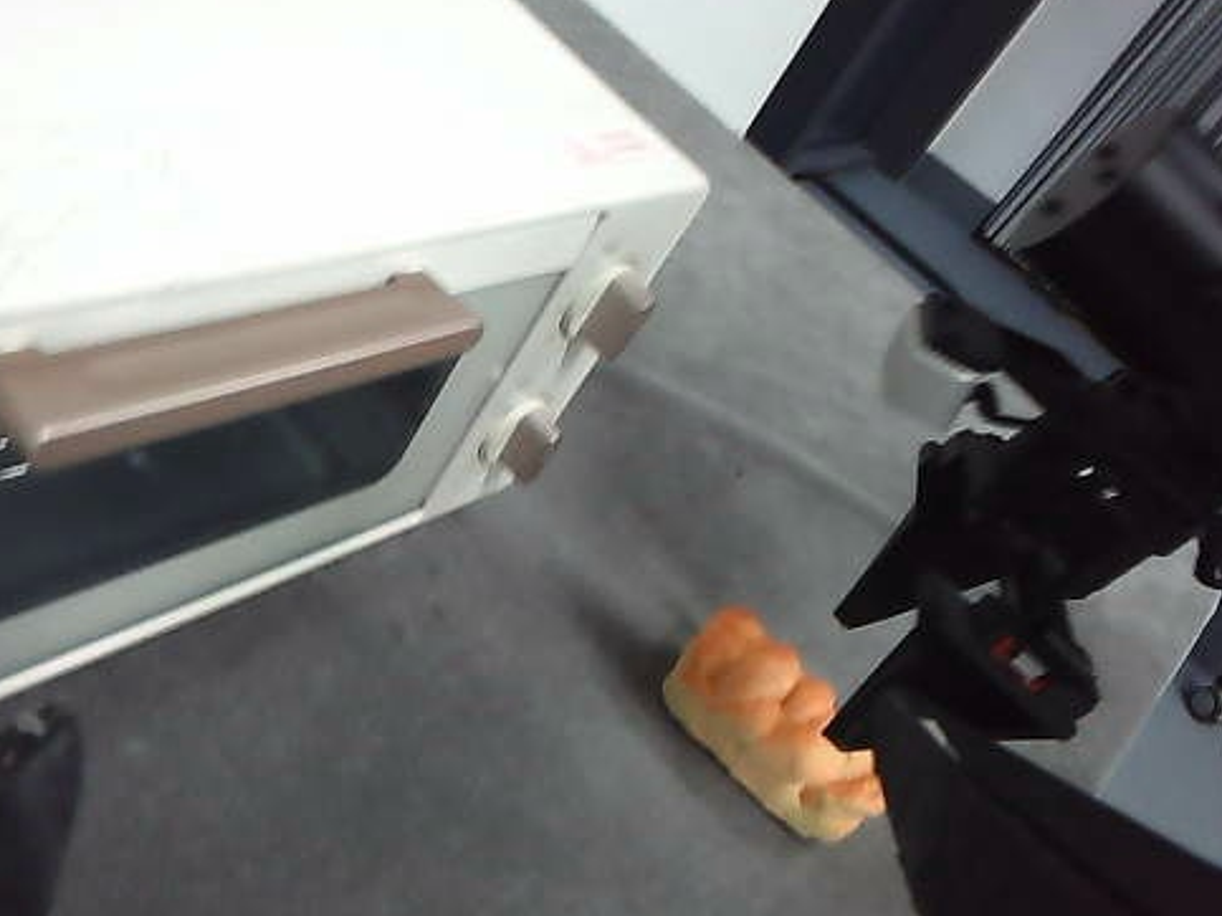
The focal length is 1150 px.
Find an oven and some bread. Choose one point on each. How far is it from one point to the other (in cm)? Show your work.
Oven: pixel (112, 150), depth ≈ 28.2 cm
Bread: pixel (772, 719), depth ≈ 48.3 cm
Offset across the image ≈ 28.2 cm
Depth offset = 48.3 − 28.2 = 20.1 cm
Distance = √(offset across the image² + depth offset²) = √(28.2² + 20.1²) = 34.6 cm
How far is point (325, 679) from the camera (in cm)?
45.2
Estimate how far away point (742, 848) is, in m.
0.48
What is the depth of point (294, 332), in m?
0.28
